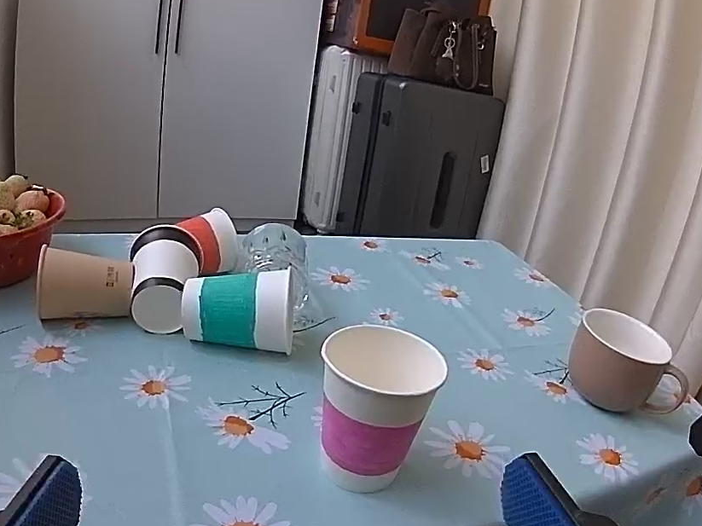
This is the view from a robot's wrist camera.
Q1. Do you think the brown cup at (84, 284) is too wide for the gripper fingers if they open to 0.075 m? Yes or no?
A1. No

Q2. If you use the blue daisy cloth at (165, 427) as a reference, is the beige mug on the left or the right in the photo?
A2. right

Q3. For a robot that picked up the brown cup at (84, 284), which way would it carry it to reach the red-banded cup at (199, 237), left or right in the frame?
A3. right

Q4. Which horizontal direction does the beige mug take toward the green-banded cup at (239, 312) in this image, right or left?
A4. left

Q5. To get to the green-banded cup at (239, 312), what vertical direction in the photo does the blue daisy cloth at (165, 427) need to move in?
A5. up

